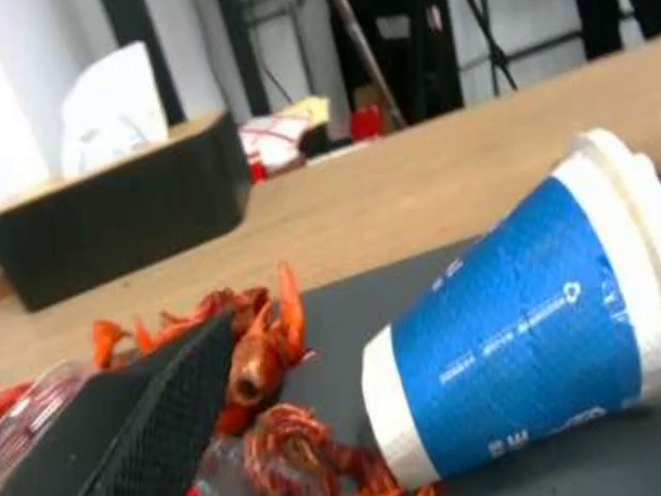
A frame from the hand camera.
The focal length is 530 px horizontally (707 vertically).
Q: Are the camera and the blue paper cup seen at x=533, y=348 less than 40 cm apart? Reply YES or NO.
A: YES
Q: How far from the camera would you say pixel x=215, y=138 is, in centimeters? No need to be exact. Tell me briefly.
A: 52 cm or so.
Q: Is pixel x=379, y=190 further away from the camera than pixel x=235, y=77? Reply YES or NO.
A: NO
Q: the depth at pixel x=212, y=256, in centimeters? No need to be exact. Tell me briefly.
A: 52 cm, roughly.
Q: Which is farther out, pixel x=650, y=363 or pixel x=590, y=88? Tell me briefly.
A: Looks like pixel x=590, y=88.
